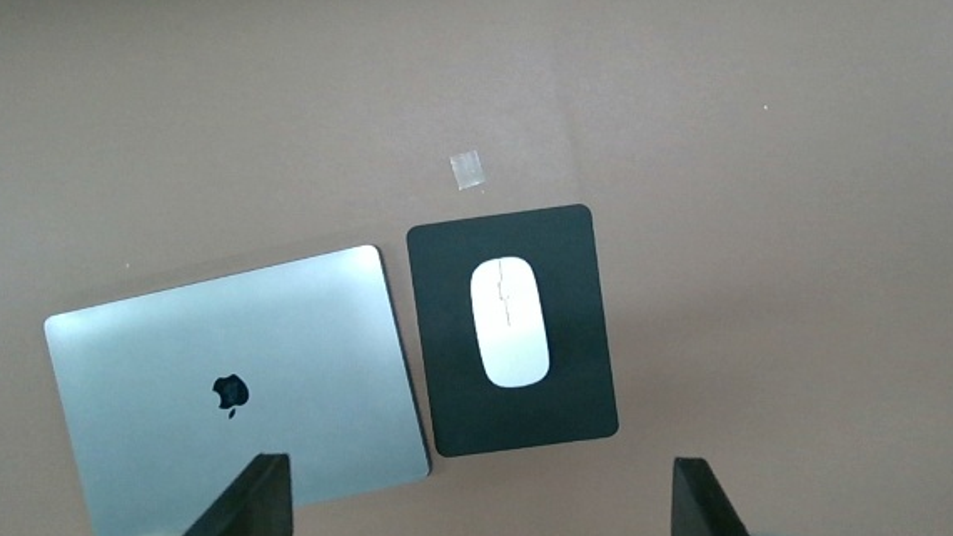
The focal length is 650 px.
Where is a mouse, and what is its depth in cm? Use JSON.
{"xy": [506, 303], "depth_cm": 55.4}
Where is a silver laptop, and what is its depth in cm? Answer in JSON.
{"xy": [191, 379], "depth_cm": 56.2}
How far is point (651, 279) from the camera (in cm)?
56.9
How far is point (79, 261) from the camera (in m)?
0.57
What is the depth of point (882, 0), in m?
0.56
